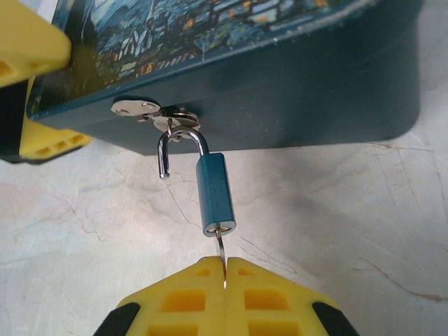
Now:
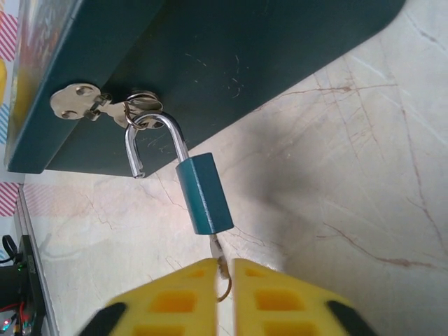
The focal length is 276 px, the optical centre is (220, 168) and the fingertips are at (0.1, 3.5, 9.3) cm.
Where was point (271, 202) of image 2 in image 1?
[304, 233]
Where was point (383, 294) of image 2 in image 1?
[416, 324]
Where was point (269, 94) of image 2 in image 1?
[311, 139]
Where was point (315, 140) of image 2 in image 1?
[355, 184]
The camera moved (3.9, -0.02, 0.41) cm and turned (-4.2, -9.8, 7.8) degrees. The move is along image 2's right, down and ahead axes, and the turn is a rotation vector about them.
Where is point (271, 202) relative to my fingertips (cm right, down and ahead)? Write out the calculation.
In image 1: (304, 233)
Lens distortion: small
Corrected for the turn = (304, 233) rotated by (4.2, 9.8, -7.8) degrees = (365, 200)
Parallax in x = 365 - 271 = 94 px
Pixels from centre = 365 - 220 = 145 px
Depth = (focal length * move right - pixels from centre * move ahead) / parallax = (276 * 3.9 - 145 * 0.41) / 94 = (1076.4 - 59.45) / 94 = 1016.95 / 94 = 10.8 cm
Right of the camera = (x - centre x) * depth / focal length = (271 - 220) * 10.8 / 276 = 2.0 cm
Down from the camera = (y - centre y) * depth / focal length = (202 - 168) * 10.8 / 276 = 1.3 cm
From the fingertips = (right, down, depth) - fingertips = (2.0, 1.3, 10.8) - (0.1, 3.5, 9.3) = (1.9, -2.2, 1.5) cm
Would closing now pinch that exact spot? no
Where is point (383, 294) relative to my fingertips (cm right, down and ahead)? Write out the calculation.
In image 1: (416, 324)
Lens distortion: small
Corrected for the turn = (416, 324) rotated by (4.2, 9.8, -7.8) degrees = (510, 286)
Parallax in x = 510 - 383 = 127 px
Pixels from centre = 510 - 220 = 290 px
Depth = (focal length * move right - pixels from centre * move ahead) / parallax = (276 * 3.9 - 290 * 0.41) / 127 = (1076.4 - 118.9) / 127 = 957.5 / 127 = 7.5 cm
Right of the camera = (x - centre x) * depth / focal length = (383 - 220) * 7.5 / 276 = 4.4 cm
Down from the camera = (y - centre y) * depth / focal length = (294 - 168) * 7.5 / 276 = 3.4 cm
From the fingertips = (right, down, depth) - fingertips = (4.4, 3.4, 7.5) - (0.1, 3.5, 9.3) = (4.3, -0.1, -1.8) cm
Would closing now pinch that exact spot? maybe
